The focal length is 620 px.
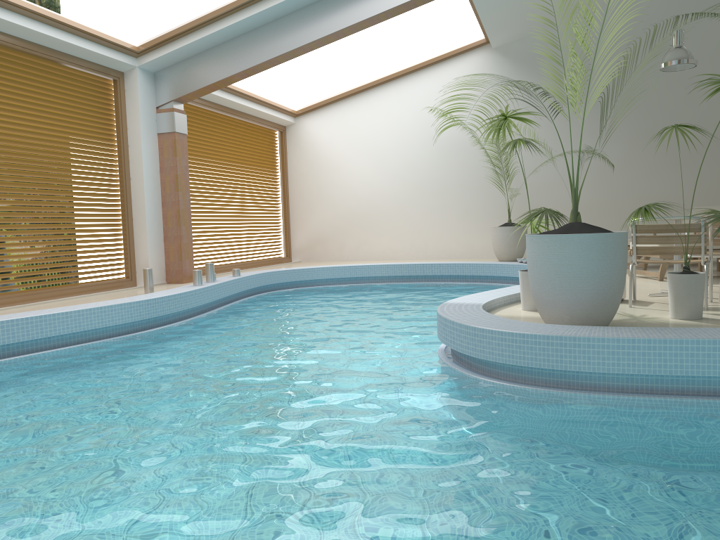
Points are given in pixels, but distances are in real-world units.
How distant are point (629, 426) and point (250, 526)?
188 cm

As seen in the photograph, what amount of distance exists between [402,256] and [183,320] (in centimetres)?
685

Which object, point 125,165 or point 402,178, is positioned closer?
point 125,165

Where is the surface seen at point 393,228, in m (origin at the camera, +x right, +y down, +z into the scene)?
(0.71, -0.87, 13.20)

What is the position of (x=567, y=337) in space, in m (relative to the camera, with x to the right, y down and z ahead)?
(1.19, 0.38, 3.56)

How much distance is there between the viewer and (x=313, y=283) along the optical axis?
10670mm

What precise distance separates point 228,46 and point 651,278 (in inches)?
247

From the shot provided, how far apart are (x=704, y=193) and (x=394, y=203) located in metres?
5.82

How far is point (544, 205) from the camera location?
12.2 m

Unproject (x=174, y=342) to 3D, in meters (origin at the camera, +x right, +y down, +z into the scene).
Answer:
(-1.70, 0.67, 5.71)

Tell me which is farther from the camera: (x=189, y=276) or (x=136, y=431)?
(x=189, y=276)

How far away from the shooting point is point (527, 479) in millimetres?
2413

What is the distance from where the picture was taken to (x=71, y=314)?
18.5 ft

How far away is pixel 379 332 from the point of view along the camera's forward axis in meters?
5.87

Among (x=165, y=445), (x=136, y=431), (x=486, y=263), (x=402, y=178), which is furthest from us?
(x=402, y=178)

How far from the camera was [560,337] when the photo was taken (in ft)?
11.7

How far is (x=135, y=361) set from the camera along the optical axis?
16.2ft

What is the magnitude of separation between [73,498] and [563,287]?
9.86 feet

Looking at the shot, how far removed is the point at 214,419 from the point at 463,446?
1.35 meters

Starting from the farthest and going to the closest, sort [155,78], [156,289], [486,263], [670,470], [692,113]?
1. [692,113]
2. [486,263]
3. [155,78]
4. [156,289]
5. [670,470]

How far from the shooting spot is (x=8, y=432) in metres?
3.24

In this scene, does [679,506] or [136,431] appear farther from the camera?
[136,431]

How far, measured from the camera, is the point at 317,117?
44.4 feet
